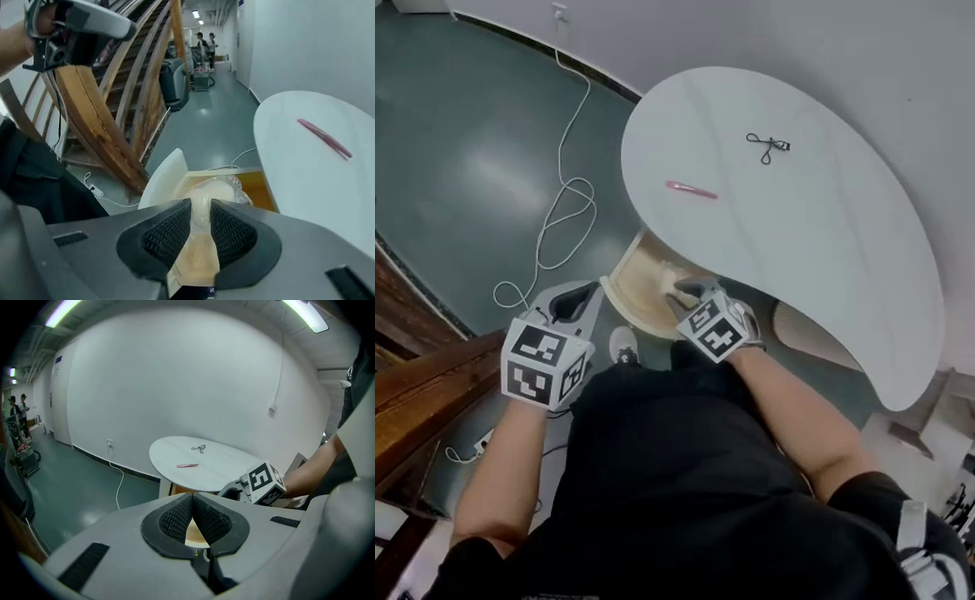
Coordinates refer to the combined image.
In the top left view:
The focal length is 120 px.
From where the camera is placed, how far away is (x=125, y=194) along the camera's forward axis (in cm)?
95.3

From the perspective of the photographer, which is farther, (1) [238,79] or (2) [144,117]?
(1) [238,79]

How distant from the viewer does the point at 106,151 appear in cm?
54.1

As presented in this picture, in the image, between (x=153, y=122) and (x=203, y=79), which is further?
(x=203, y=79)

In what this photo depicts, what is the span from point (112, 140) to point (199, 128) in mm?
1068

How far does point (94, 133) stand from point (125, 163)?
0.265 meters

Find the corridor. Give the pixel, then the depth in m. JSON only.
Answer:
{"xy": [218, 112], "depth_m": 1.672}

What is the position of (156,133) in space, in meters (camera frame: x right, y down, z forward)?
(-0.361, -0.184, 1.358)

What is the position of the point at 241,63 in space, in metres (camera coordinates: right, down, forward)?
(1.189, -1.976, 2.178)

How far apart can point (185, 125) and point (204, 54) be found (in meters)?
2.847

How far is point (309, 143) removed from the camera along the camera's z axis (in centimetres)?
12.9

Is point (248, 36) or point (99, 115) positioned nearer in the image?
point (99, 115)

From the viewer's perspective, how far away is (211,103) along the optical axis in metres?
1.888

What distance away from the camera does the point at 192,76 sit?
2.270 m

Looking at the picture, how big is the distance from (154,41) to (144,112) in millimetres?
1117

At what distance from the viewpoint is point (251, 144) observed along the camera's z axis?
1143mm

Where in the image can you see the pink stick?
(324, 137)

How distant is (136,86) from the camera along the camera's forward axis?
1.109 metres

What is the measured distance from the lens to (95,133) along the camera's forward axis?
475 mm
